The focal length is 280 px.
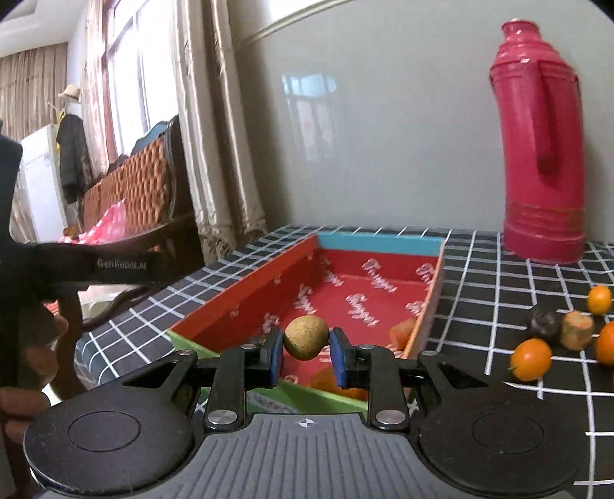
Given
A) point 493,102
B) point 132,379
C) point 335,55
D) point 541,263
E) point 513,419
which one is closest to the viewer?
point 513,419

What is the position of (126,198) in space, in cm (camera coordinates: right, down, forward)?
(-72.7, -27.3, 96.5)

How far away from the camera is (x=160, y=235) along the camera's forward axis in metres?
0.67

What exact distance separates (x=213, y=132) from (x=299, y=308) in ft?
1.70

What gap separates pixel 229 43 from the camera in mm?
540

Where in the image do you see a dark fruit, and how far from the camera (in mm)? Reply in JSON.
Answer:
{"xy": [543, 323], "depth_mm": 174}

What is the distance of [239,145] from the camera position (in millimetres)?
631

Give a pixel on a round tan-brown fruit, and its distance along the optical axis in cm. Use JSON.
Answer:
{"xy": [306, 336], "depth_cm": 12.5}

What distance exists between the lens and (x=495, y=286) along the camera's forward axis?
0.921 feet

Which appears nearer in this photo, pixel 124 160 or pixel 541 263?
pixel 541 263

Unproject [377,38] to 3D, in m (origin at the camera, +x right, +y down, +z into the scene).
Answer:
(0.140, -0.459, 0.430)

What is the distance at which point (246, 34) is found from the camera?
0.59 m

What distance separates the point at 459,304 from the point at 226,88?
66.4 centimetres

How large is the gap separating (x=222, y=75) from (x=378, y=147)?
16.52 inches

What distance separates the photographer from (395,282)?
32.7cm

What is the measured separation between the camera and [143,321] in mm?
336

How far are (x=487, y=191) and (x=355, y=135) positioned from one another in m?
0.29

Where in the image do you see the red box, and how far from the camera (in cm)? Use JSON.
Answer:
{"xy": [246, 289], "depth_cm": 26.8}

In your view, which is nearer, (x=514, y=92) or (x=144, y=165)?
(x=514, y=92)

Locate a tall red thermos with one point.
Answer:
(544, 146)

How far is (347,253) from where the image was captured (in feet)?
1.17

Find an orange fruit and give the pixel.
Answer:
(326, 380)
